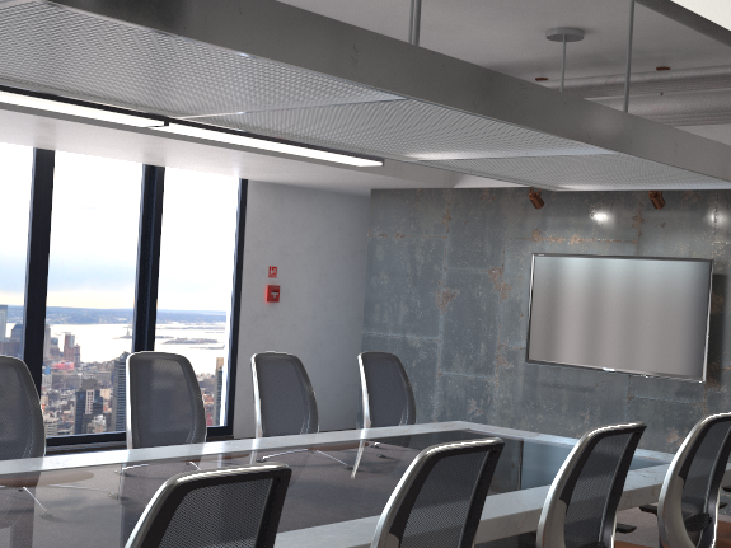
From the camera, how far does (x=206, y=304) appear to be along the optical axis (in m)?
10.7

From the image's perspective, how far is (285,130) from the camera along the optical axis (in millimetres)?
5408

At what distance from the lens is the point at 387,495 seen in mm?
4595

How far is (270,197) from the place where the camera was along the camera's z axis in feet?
37.1

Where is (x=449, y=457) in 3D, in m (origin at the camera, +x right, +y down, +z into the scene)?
(0.25, 0.55, 3.38)

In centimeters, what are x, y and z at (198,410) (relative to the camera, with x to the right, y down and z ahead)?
(-90, 74, 608)

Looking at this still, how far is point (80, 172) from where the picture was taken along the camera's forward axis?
31.7 ft

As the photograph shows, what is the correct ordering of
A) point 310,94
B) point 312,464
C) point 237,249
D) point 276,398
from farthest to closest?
point 237,249 > point 276,398 > point 312,464 > point 310,94

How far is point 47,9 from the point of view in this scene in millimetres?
3134

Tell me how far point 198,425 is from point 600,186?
9.87ft

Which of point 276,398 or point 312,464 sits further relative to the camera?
point 276,398

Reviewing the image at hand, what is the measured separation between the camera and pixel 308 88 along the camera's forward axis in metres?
4.19

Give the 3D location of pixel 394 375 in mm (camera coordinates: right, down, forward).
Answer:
(189, 662, 7343)

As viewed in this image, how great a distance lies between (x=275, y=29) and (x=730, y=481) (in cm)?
371

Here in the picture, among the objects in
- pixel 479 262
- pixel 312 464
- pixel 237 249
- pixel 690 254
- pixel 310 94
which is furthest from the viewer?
pixel 237 249

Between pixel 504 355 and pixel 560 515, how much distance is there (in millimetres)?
6103

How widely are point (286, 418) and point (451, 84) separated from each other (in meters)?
2.78

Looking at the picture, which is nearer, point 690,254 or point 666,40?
point 666,40

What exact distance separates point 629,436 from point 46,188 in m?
6.47

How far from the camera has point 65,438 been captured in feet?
31.6

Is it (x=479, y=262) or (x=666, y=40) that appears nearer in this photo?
(x=666, y=40)

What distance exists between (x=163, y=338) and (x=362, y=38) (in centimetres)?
685

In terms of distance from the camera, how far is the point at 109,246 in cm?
994
